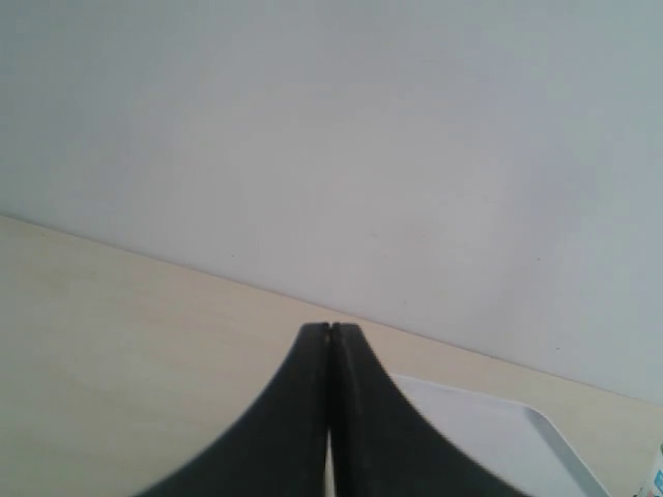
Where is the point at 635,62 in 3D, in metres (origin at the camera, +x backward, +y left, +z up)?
(-0.584, -0.347, 0.185)

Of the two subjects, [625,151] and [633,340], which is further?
[633,340]

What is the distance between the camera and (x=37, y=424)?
37.9cm

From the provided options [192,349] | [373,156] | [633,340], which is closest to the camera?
[192,349]

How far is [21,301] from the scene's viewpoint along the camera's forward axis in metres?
0.506

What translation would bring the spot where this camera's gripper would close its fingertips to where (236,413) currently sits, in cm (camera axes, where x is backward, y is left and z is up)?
(-34.3, 8.5, -13.8)

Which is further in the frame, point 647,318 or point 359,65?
point 647,318

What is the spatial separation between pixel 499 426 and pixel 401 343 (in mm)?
165

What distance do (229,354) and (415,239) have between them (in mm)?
283

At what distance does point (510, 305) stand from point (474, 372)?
10.5 cm

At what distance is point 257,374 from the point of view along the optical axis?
52.9cm

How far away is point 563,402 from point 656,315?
18.0cm

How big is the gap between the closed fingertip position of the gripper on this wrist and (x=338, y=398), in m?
0.026

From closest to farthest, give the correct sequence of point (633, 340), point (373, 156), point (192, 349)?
point (192, 349)
point (373, 156)
point (633, 340)

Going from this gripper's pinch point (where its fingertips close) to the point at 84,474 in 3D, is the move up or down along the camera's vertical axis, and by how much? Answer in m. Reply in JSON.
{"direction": "down", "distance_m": 0.140}

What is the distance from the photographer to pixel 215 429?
0.437 meters

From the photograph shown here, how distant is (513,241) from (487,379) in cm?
19.4

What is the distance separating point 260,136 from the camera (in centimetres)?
61.6

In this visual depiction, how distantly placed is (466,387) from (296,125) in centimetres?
39.7

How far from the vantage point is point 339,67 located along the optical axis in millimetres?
584

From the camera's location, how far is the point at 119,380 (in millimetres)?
452

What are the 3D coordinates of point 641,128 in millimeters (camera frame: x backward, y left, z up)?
(-617, -374, 116)

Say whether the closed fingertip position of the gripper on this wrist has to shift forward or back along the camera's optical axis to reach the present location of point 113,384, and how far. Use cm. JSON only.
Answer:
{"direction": "forward", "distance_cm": 32.5}

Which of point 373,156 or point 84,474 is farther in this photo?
point 373,156

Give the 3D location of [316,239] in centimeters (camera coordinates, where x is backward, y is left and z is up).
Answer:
(-67.4, 1.7, -1.9)

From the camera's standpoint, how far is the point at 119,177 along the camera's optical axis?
636 mm

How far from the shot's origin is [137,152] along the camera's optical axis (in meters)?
0.623
